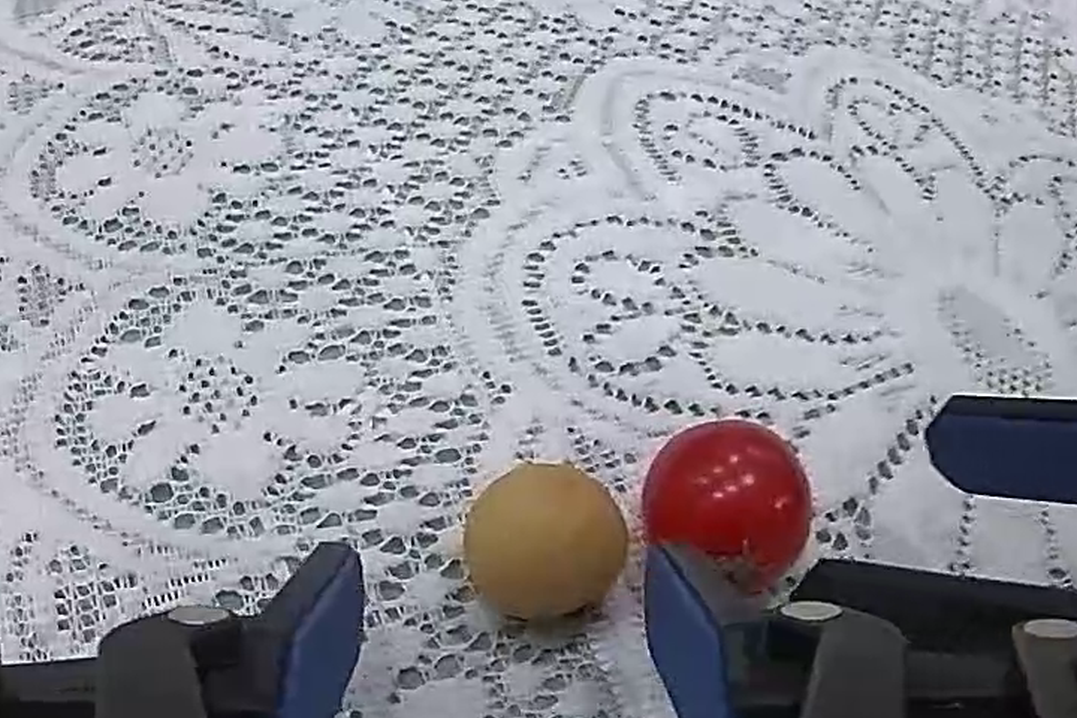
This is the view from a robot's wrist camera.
Question: With the red fruit at (726, 488) as the goal, is the required motion of the tan round fruit at (543, 534) to the left or to the right in the image?
Answer: right

Question: From what you can see, is the tan round fruit at (543, 534) narrow enough to fit between fingers opened to 50 millimetres? (yes/no)
Answer: yes

